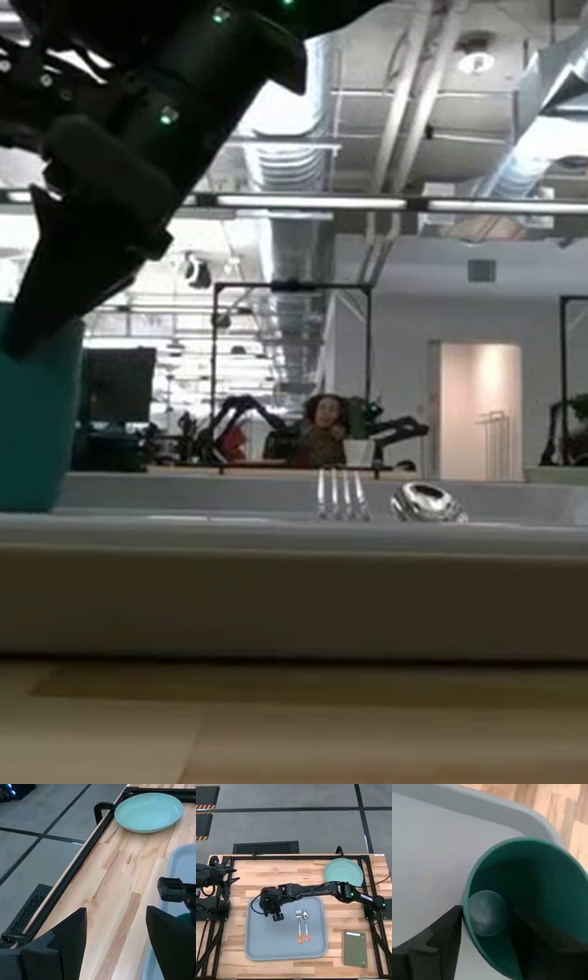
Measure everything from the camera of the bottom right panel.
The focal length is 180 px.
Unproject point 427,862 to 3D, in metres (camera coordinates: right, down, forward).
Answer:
(-0.070, -0.022, 0.192)

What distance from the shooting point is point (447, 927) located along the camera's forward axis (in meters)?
0.073

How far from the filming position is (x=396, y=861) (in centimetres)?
18.4

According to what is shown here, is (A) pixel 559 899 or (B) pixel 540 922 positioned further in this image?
(A) pixel 559 899

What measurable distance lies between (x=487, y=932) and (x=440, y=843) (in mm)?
115

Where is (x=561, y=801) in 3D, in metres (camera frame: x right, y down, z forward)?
(0.096, -0.110, 0.254)

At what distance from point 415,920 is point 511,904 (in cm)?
10.0

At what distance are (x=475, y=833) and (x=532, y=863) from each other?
4.65 inches

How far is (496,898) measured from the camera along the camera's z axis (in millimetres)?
164

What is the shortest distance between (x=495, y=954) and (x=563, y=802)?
234 millimetres

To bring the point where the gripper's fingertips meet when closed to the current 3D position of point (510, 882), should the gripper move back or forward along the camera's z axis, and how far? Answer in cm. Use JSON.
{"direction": "forward", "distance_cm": 3.1}

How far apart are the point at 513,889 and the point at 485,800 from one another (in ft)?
0.392

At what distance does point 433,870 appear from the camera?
7.54 inches

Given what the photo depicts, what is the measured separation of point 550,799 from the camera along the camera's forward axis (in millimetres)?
251

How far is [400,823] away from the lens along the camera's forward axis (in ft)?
0.637

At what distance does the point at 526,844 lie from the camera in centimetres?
9.5

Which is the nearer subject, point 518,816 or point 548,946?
point 548,946

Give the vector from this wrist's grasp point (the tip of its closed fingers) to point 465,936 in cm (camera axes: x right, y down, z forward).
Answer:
(-2.3, 3.9, 7.5)

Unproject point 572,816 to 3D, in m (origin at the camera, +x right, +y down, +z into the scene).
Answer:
(0.110, -0.089, 0.253)

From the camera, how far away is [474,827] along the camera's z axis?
214 mm

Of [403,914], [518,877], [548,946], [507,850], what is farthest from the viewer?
[403,914]

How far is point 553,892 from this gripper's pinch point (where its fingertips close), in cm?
4.4

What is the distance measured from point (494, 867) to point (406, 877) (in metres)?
0.109

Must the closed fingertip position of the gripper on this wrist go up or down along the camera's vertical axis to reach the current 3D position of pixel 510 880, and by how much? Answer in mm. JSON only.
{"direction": "up", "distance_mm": 21}

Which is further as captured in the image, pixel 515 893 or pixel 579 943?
pixel 515 893

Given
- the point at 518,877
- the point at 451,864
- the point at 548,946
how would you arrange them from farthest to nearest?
1. the point at 451,864
2. the point at 518,877
3. the point at 548,946

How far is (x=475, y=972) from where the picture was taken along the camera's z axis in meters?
0.180
